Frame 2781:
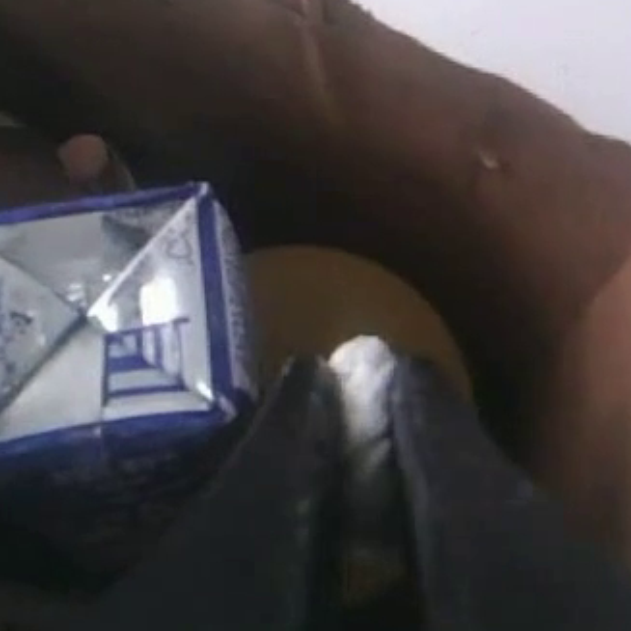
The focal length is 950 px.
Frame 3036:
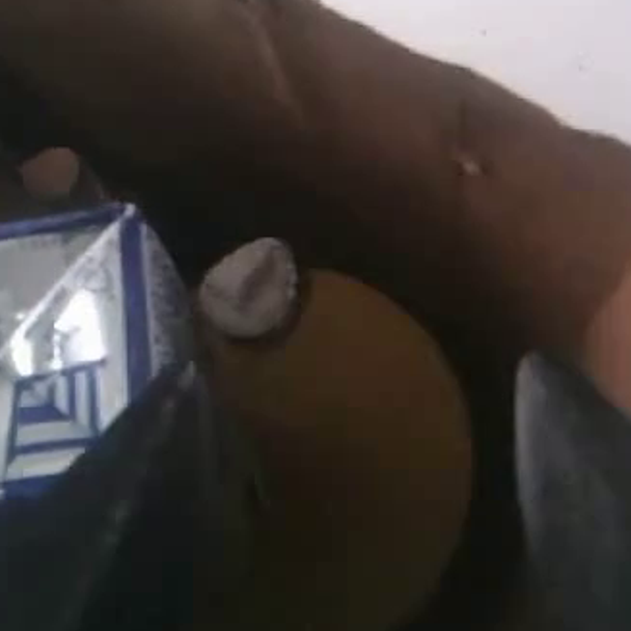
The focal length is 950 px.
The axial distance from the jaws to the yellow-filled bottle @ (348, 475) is 73 mm.
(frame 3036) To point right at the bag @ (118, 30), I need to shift 45 mm left and 36 mm up.
